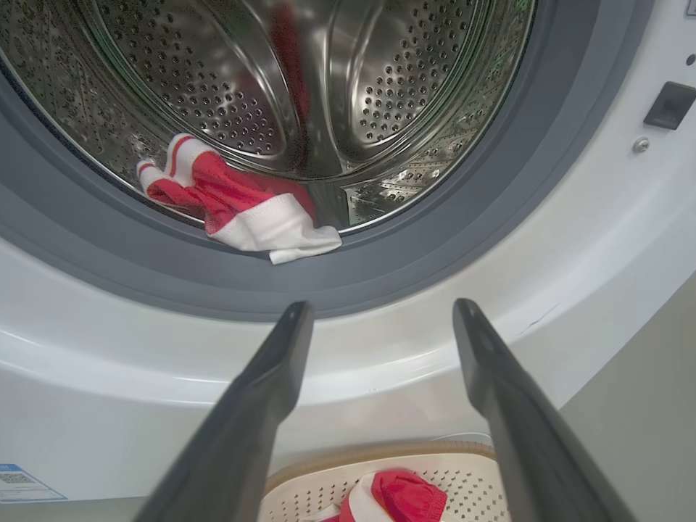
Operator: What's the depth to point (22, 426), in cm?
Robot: 28.0 cm
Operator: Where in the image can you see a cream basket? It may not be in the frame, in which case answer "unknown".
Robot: (467, 478)
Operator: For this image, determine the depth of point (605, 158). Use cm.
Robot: 18.0 cm
